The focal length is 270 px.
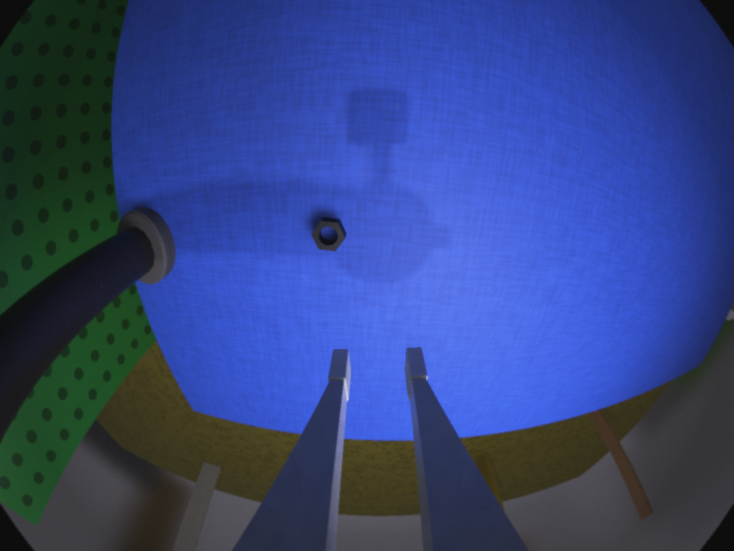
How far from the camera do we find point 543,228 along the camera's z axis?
229mm

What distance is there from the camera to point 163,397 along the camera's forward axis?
166.8 centimetres

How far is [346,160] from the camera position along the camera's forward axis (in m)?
0.209

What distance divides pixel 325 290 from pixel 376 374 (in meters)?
0.132

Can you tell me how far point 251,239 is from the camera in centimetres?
24.1

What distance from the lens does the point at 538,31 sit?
0.456ft

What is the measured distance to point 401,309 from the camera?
273mm

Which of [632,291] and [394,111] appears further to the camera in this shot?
[632,291]

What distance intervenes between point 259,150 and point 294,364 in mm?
245

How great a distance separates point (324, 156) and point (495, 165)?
0.150 meters

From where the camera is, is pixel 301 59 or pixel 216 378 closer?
pixel 301 59

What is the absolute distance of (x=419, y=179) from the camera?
215 mm

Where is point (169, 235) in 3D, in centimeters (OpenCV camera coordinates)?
(-21.3, -4.4, 23.4)

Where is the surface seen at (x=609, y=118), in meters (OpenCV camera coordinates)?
(0.260, -0.168, 0.168)

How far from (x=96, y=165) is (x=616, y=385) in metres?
1.159

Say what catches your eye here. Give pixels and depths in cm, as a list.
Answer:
- nut (325, 242): 23.4 cm

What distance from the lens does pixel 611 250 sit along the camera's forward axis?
0.235 meters
